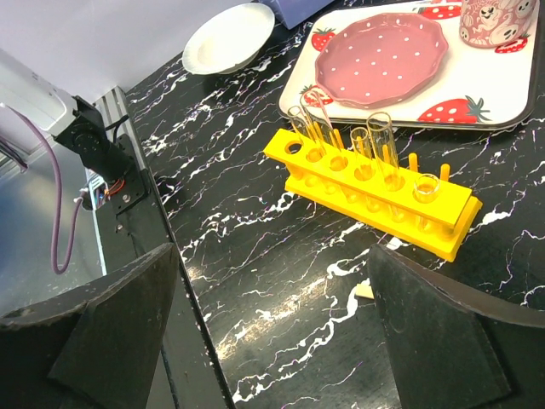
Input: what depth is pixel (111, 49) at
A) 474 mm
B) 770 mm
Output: B
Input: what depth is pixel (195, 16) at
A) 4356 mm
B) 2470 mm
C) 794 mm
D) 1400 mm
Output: C
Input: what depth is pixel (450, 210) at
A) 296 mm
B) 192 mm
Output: A
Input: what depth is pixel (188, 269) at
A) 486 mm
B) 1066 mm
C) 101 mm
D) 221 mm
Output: A
